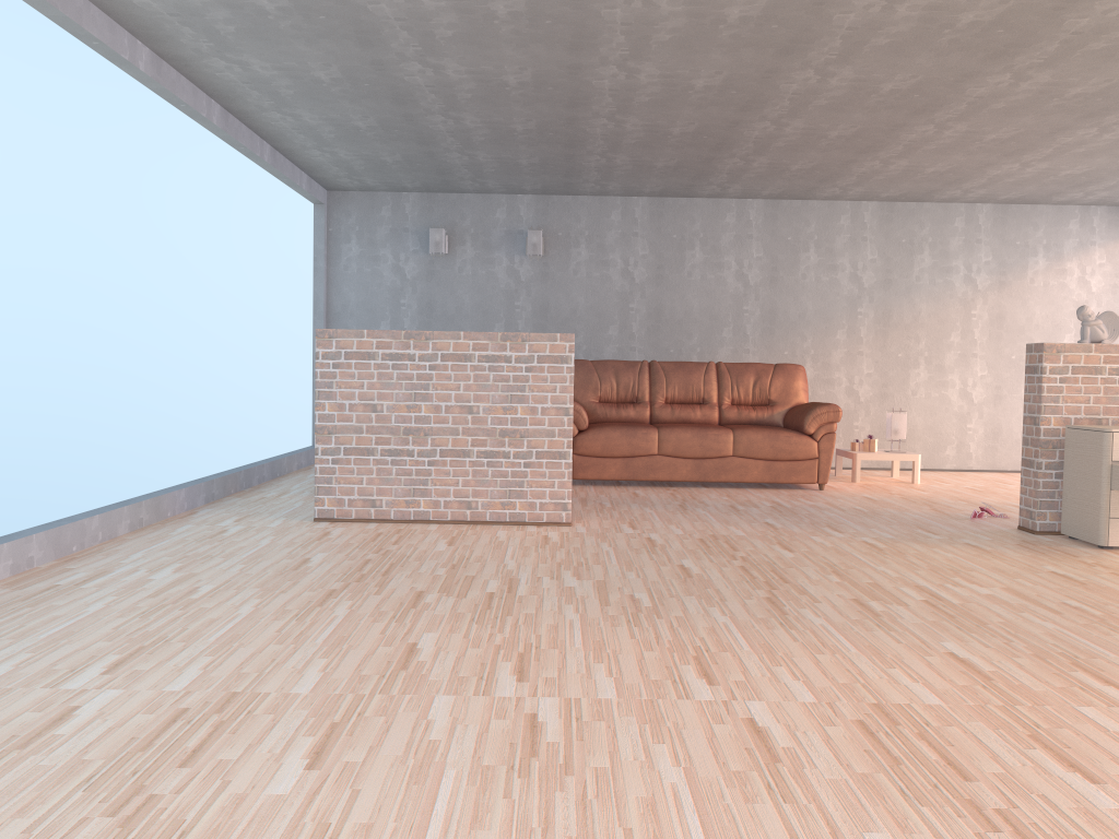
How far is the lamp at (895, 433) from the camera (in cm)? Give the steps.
Edges: (897, 409), (895, 450)
True span ≈ 34.1 cm
Apparent span = sqrt((897 - 895)^2 + (450 - 409)^2) = 41 px
Focal length ≈ 970 px
Depth = focal length * true span / apparent span = 970 * 34.1 / 41 = 806.8 cm
